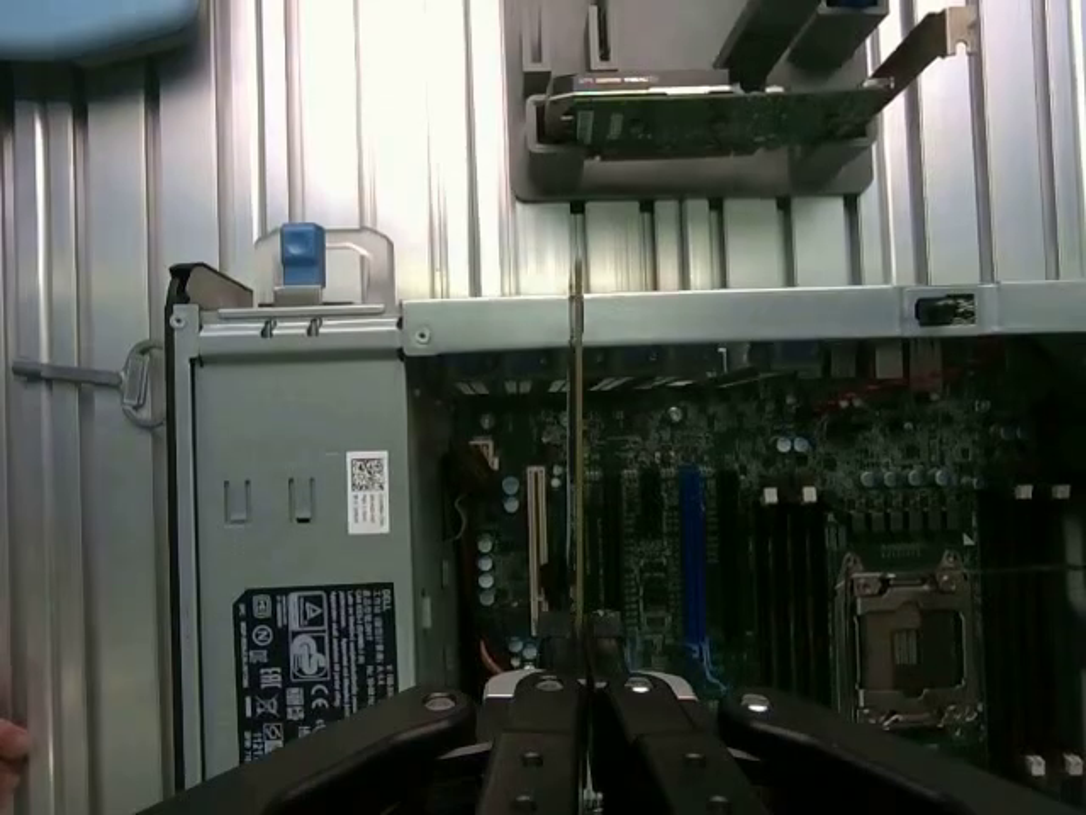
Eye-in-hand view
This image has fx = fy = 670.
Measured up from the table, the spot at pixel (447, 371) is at 125 mm.
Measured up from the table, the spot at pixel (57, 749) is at 0 mm.
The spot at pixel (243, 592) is 163 mm above the table.
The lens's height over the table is 375 mm.
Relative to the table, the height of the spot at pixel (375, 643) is 162 mm.
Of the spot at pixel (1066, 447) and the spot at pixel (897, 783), the spot at pixel (1066, 447) is lower.
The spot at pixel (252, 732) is 163 mm above the table.
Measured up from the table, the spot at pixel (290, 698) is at 163 mm.
